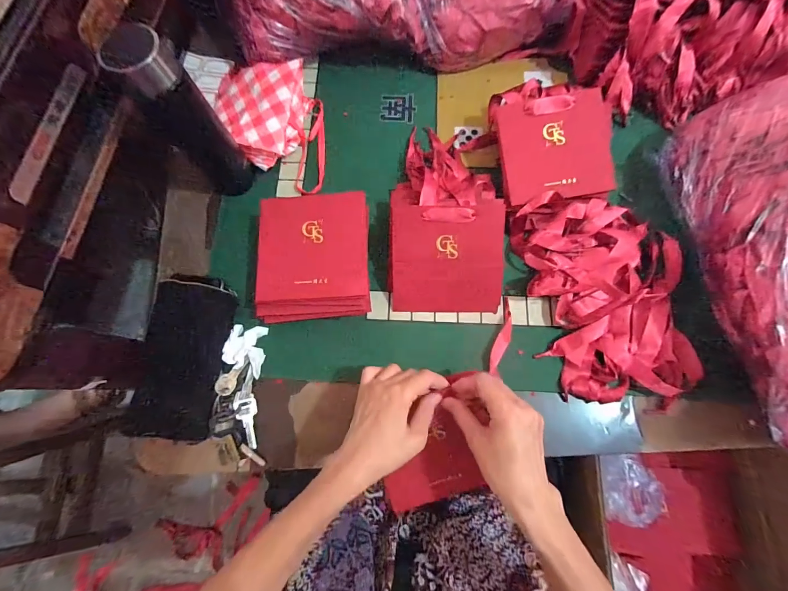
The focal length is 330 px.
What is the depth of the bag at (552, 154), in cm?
45.4
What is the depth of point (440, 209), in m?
0.42
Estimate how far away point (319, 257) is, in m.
0.41
